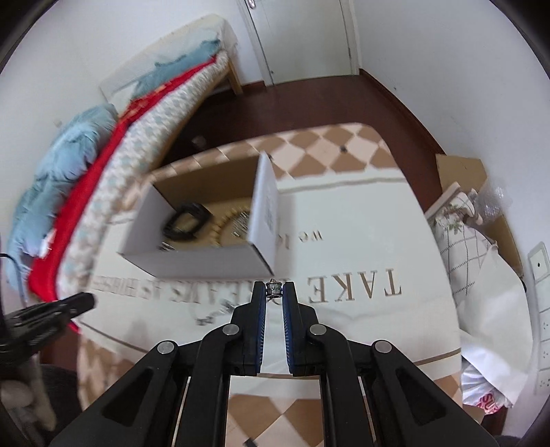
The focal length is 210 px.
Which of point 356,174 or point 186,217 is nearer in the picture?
point 356,174

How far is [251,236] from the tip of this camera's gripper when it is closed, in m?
0.054

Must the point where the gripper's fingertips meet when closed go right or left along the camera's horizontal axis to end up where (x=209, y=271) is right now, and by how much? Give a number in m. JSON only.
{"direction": "left", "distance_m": 0.069}

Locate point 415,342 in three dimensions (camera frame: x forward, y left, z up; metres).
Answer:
(0.147, -0.133, -0.102)

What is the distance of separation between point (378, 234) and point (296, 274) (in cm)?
10.2

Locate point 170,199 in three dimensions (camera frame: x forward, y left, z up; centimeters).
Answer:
(29.6, 15.8, 5.1)

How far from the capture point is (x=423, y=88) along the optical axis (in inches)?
26.48

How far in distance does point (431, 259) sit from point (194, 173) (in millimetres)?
304

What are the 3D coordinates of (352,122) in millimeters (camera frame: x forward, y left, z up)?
(1067, -464, 651)

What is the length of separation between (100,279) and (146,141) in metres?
0.513

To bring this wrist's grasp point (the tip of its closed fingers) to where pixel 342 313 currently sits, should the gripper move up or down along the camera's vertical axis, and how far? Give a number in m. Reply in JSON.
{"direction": "down", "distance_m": 0.039}

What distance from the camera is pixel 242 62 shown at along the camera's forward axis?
1.482 meters

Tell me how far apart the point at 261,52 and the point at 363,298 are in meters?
2.090

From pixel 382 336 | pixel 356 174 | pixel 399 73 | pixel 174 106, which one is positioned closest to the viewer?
pixel 382 336

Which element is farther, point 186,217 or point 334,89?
point 334,89

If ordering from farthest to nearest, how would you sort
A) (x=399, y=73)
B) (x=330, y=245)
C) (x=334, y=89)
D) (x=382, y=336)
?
(x=334, y=89) → (x=399, y=73) → (x=330, y=245) → (x=382, y=336)

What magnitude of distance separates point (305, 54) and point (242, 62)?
0.585m

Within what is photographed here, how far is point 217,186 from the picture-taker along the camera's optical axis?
0.273m

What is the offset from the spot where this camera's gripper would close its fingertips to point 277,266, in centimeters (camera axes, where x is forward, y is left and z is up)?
(9.7, -0.3, 0.1)

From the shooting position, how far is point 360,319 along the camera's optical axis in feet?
0.575

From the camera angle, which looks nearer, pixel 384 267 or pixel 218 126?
pixel 384 267

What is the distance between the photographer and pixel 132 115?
881mm

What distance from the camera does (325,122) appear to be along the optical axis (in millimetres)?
1115

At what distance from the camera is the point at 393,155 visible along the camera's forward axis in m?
0.864

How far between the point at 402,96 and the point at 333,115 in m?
0.492

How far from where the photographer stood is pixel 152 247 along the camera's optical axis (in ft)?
0.855

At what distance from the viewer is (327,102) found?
4.122ft
